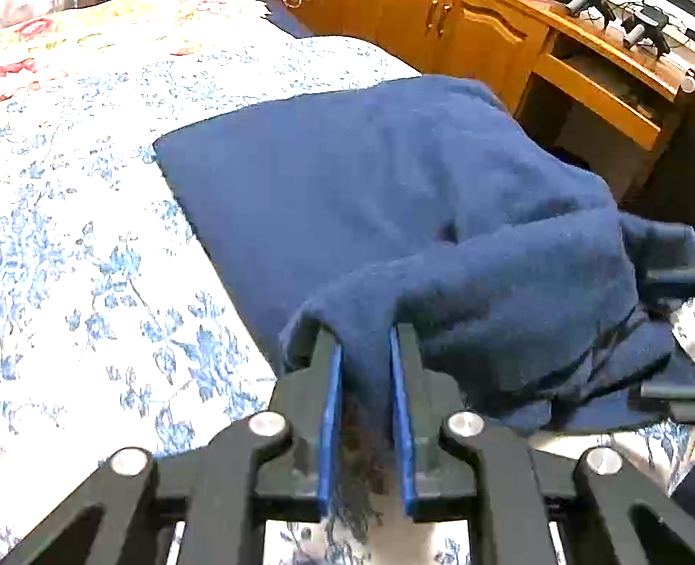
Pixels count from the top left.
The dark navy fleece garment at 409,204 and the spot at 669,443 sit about 0.222 m from each other.
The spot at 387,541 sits 0.165 m from the camera.
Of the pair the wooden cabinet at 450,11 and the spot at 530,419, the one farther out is the wooden cabinet at 450,11.
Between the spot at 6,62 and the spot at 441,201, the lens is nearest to the spot at 441,201.
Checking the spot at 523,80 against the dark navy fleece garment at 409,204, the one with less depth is the dark navy fleece garment at 409,204.
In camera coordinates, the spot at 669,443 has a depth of 0.208 m.
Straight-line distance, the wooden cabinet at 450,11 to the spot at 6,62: 1.366 m.
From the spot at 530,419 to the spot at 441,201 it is 0.137 m.
